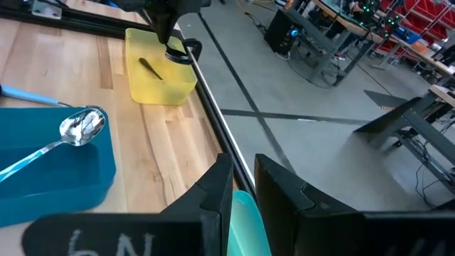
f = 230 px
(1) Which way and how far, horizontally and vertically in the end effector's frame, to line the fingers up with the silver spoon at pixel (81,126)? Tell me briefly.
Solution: Move 20.1 centimeters left and 5.0 centimeters down.
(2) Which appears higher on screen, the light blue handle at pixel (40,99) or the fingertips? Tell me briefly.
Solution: In the picture, the light blue handle at pixel (40,99) appears higher than the fingertips.
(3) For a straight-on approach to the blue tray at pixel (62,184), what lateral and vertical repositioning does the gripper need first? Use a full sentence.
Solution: To point right at the blue tray at pixel (62,184), I need to shift 22.5 centimeters left and 12.0 centimeters down.
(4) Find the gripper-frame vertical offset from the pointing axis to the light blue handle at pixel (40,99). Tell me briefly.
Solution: Shift 3.1 centimeters down.
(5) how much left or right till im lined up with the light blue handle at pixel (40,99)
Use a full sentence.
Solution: The arm's lateral step to align the jaws with the light blue handle at pixel (40,99) is 30.9 centimeters left.
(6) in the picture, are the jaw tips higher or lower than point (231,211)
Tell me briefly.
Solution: The jaw tips are higher in the picture.
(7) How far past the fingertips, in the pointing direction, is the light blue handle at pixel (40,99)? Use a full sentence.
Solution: Counting only the direction the gripper points, the light blue handle at pixel (40,99) is ahead of the jaw tips by 26.3 centimeters.
